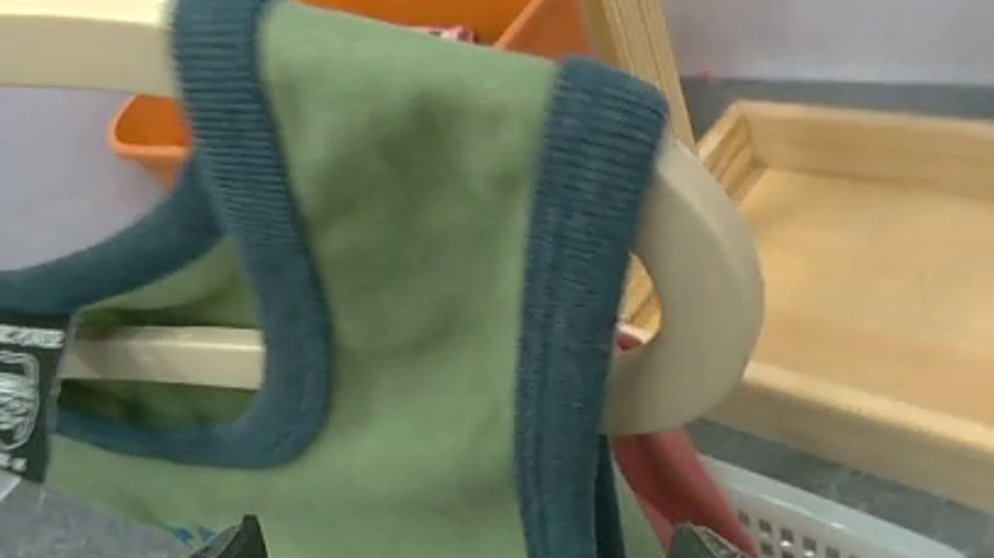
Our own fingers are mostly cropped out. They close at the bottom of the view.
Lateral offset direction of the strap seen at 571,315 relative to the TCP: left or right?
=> right
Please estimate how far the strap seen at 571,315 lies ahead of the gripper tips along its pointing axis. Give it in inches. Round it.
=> 1
